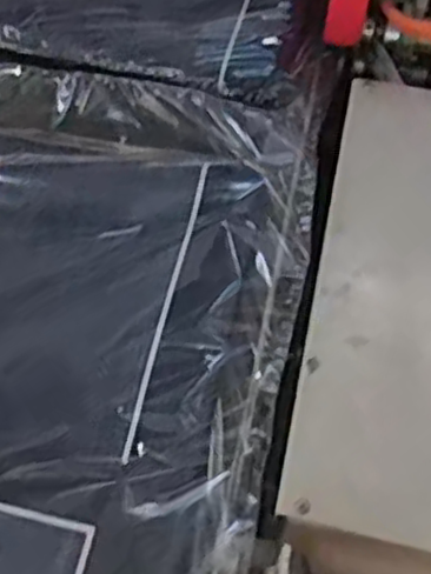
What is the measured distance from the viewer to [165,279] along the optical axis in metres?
0.61

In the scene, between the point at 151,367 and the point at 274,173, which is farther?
the point at 274,173

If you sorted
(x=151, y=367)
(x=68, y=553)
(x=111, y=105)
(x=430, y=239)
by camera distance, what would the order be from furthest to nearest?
(x=111, y=105) → (x=430, y=239) → (x=151, y=367) → (x=68, y=553)

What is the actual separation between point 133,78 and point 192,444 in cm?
33.9

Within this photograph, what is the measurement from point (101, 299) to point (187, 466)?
0.470 feet

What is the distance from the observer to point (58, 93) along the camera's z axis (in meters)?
0.72

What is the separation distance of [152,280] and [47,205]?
0.11 meters

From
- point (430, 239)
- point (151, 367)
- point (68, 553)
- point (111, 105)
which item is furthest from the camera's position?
point (111, 105)

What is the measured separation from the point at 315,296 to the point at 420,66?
29.4 cm

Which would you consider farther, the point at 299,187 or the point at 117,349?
the point at 299,187

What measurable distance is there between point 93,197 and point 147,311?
0.373 feet

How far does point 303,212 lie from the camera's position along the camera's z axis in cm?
66.6

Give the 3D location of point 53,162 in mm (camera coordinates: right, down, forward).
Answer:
(-132, -101, 653)

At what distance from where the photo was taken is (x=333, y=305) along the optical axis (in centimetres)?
60.5

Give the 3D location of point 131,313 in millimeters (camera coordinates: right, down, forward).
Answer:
(-62, 19, 601)

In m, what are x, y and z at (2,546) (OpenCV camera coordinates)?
(-0.132, 0.160, 0.509)

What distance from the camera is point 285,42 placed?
2.476 ft

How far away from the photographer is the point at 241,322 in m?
0.61

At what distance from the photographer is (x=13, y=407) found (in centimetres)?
57.3

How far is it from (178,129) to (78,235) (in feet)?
0.44

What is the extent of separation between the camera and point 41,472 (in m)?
0.54

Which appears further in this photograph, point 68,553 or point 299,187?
point 299,187

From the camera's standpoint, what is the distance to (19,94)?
71.8 centimetres
